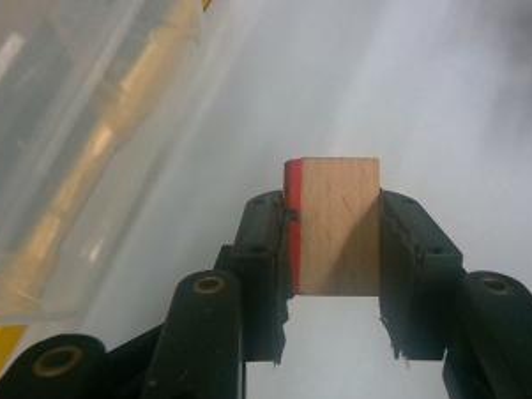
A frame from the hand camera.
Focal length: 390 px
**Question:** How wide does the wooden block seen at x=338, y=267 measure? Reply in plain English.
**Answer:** I'd put it at 0.017 m.

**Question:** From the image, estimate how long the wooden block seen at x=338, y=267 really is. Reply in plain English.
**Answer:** I'd say 0.030 m.

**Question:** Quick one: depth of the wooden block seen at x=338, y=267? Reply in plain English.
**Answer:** It's 0.087 m away.

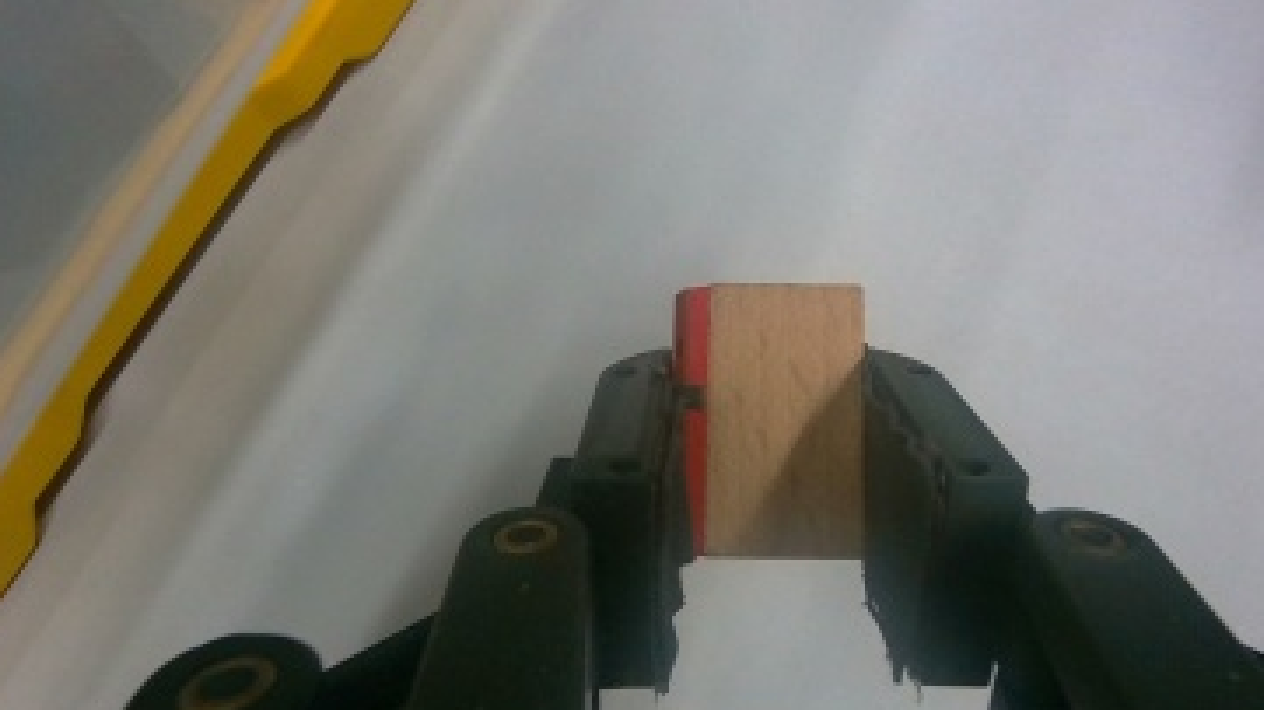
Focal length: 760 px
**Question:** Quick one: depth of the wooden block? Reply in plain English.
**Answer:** It's 0.086 m away.

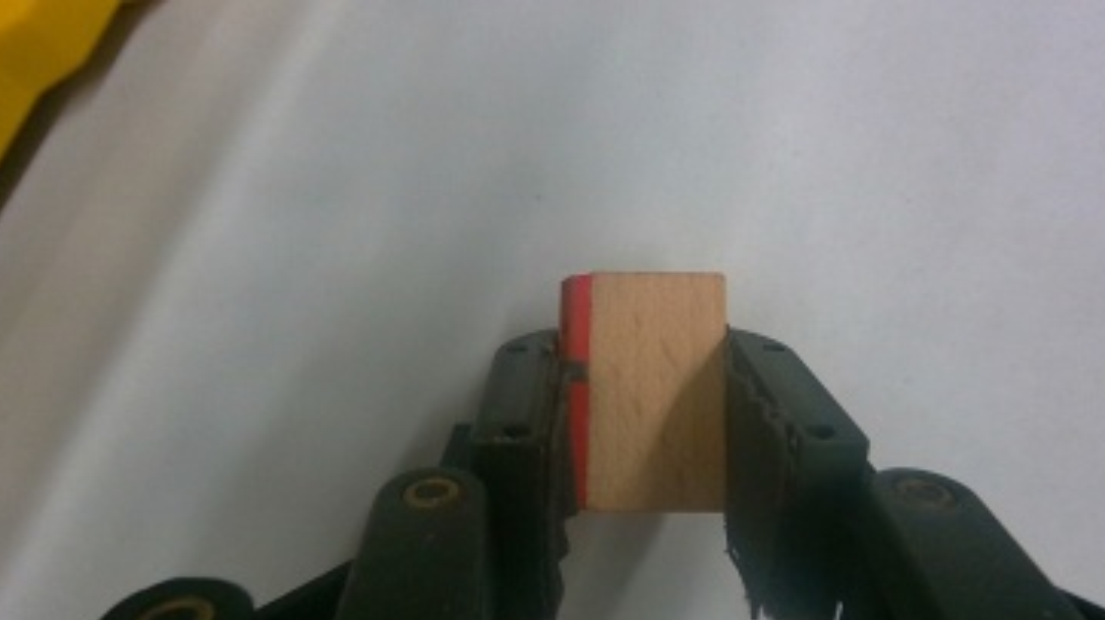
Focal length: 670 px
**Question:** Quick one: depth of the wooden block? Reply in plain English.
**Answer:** It's 0.087 m away.

